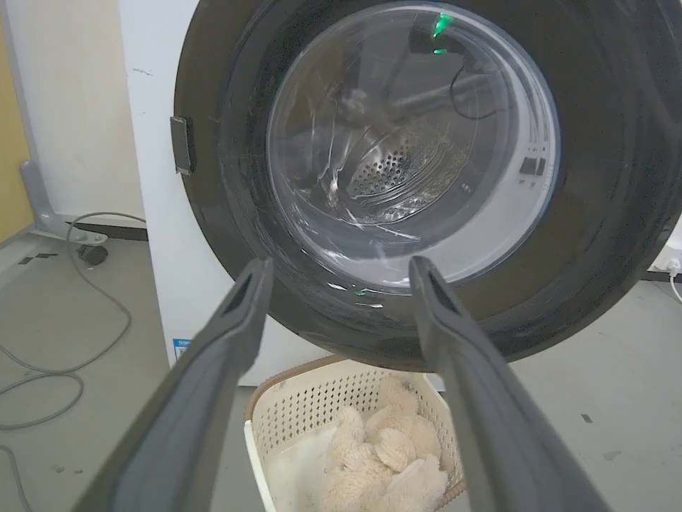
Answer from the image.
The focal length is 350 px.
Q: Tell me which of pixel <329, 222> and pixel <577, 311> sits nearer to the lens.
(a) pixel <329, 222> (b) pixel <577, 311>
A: (b)
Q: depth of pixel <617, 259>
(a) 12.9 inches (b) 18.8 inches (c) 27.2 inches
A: (a)
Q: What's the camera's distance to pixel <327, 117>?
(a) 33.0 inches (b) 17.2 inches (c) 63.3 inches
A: (b)
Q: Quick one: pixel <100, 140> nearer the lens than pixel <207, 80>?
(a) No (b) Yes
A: (a)
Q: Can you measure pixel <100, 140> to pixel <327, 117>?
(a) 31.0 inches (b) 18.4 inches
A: (a)
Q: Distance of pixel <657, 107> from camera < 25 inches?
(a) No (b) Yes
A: (b)
